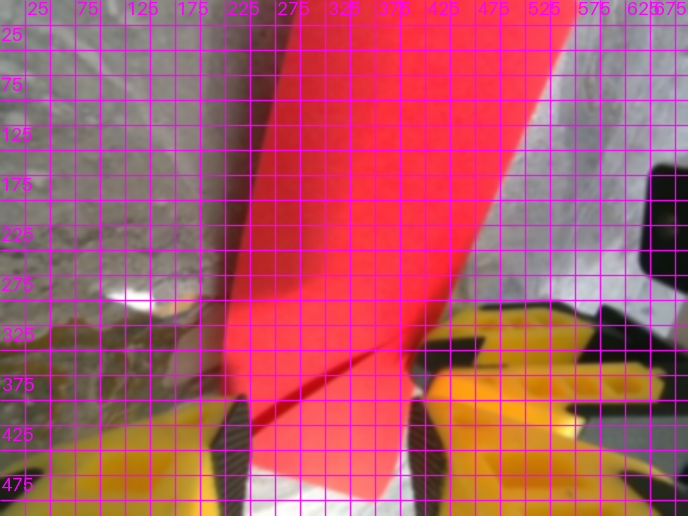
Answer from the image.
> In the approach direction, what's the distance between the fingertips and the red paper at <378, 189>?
1.2 inches
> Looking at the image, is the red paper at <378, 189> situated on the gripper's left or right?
Right
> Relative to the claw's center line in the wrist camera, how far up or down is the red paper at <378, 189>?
Up: 1.4 inches
